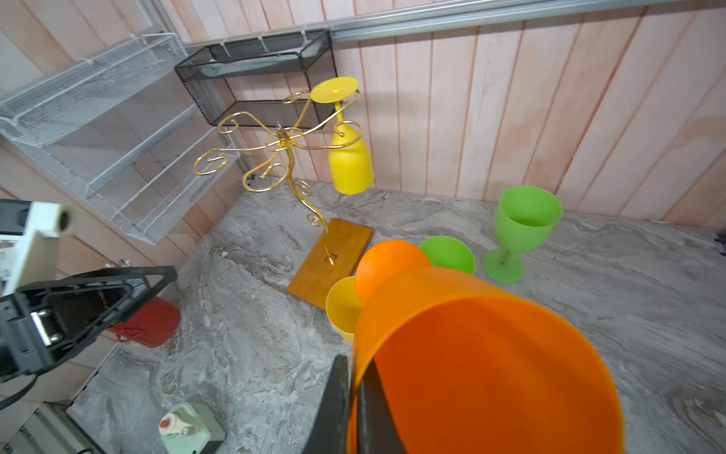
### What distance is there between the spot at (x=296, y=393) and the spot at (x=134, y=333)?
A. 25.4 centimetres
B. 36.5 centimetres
B

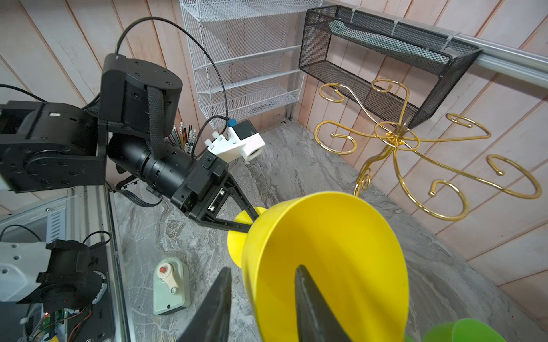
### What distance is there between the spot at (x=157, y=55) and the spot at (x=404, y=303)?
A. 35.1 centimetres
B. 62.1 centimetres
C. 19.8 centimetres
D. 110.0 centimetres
B

